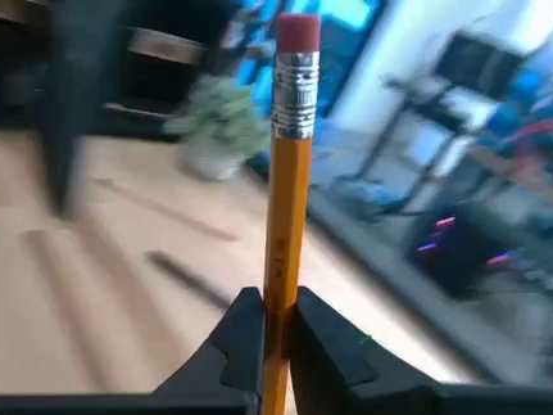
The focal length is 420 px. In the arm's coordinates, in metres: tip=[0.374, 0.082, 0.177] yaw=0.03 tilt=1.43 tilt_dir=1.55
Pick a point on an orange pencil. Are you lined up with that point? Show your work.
Orange pencil: pixel (284, 220)
Spot straight below the gripper: below the image
Gap right in the image: about -0.011 m
Gap up in the image: about -0.010 m (measured in the arm's xy plane; from this camera angle, the point appears above the landing spot)
Image right, in the arm's axes = (cos(yaw), sin(yaw)) = (cos(0.03), sin(0.03)) = (1.000, 0.030)
Image up, in the arm's axes = (-sin(yaw), cos(yaw)) = (-0.030, 1.000)
Move = gap right * image right + gap up * image up = -0.011 * (1.000, 0.030) + (-0.010) * (-0.030, 1.000) = (-0.011, -0.010) m
Goal = tip + move = (0.374, 0.082) + (-0.011, -0.010) = (0.363, 0.072) m
Distance to move = sqrt((-0.011)^2 + (-0.010)^2) = 0.015 m
Lined up (within 0.02 m)? 0.015 < 0.02, so yes
